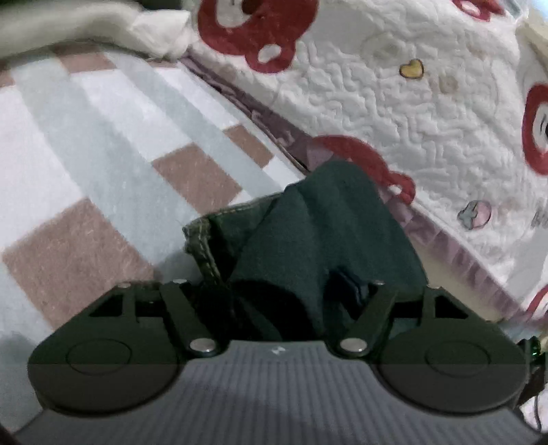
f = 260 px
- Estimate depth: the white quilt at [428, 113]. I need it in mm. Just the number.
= 336
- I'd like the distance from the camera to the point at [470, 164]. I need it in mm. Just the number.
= 349
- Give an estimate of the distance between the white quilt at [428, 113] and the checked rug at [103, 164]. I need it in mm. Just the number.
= 432
